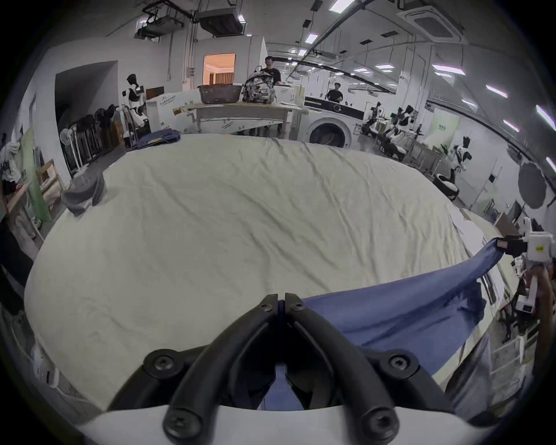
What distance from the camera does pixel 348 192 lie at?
0.493 metres

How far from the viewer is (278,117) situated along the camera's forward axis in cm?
121.4

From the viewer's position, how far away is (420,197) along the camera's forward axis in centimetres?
58.8

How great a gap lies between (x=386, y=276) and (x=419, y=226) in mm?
304

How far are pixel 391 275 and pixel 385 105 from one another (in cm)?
715.2

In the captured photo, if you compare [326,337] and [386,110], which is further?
[386,110]

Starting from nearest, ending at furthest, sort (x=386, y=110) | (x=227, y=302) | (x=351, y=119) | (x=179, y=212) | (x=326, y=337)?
1. (x=326, y=337)
2. (x=227, y=302)
3. (x=179, y=212)
4. (x=351, y=119)
5. (x=386, y=110)

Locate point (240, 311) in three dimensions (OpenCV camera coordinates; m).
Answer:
(-0.056, 0.130, 0.216)

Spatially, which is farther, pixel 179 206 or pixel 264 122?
pixel 264 122

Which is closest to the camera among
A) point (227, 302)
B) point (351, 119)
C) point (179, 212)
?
point (227, 302)

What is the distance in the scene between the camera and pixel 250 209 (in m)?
0.372

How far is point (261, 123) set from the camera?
1267 mm

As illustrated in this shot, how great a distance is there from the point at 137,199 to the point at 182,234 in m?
0.212

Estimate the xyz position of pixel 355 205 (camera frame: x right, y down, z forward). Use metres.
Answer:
(0.226, -0.050, 0.447)

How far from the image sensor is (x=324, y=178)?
1.761 feet

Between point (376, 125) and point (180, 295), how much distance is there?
7.407 meters

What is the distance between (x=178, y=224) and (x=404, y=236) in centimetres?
57.7

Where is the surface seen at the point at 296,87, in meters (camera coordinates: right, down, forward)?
(0.152, -1.103, 1.037)

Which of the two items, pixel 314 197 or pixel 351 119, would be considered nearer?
pixel 314 197

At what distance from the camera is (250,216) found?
1.163 ft

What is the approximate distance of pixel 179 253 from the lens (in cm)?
26.1

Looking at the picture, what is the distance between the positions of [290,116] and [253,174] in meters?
1.077

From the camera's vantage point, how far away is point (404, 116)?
2.712m
